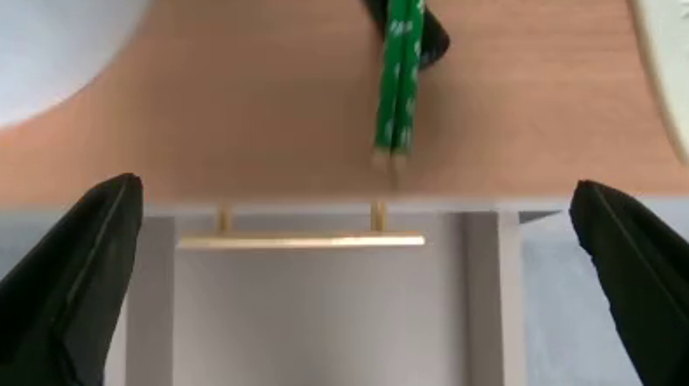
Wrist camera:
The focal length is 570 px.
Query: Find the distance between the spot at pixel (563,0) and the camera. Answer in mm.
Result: Approx. 266 millimetres
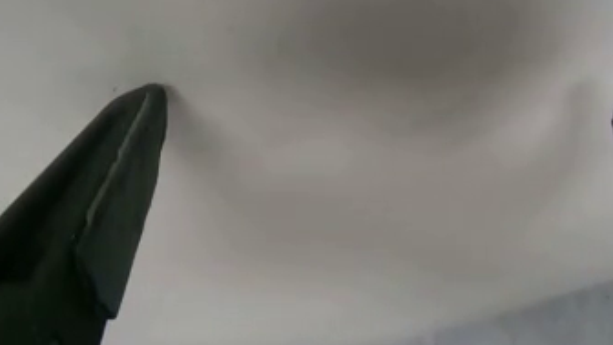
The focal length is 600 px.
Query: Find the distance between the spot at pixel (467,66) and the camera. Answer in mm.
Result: Approx. 140 millimetres
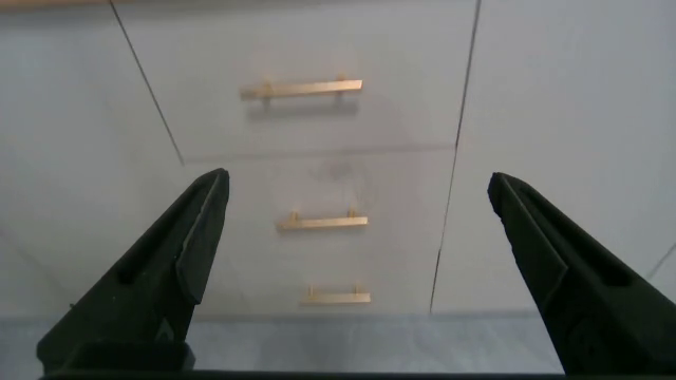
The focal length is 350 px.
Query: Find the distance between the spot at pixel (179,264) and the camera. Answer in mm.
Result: Approx. 91 millimetres
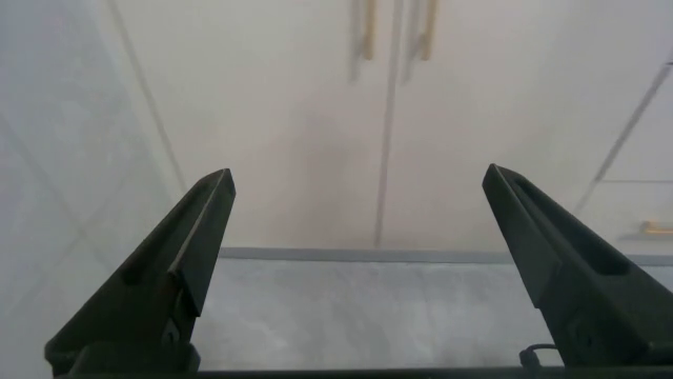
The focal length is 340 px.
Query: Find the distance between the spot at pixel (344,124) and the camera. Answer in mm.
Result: Approx. 604 millimetres
